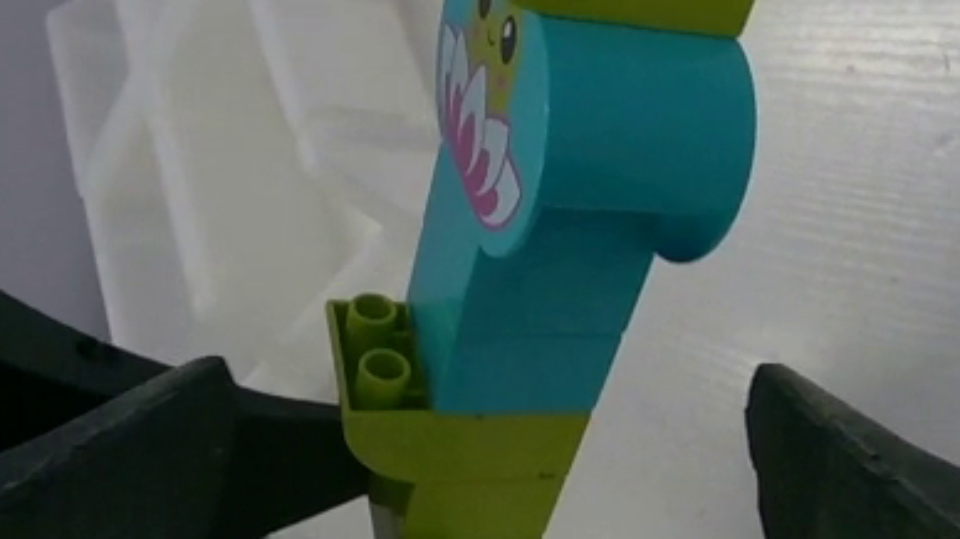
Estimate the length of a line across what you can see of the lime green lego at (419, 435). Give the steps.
Physical span ≈ 4.6 cm
Endpoints: (342, 399), (554, 499)
Span in the image = √((554 − 342)² + (499 − 399)²) = 234 px
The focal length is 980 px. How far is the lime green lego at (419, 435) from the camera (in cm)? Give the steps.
Depth = focal length × physical span ÷ span in the image = 980 × 4.6 ÷ 234 = 19.3 cm
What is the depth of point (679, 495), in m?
0.337
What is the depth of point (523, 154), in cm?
13.0
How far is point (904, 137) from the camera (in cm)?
27.2
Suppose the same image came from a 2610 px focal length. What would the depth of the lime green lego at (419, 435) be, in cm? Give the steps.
Depth = focal length × physical span ÷ span in the image = 2610 × 4.6 ÷ 234 = 51.3 cm
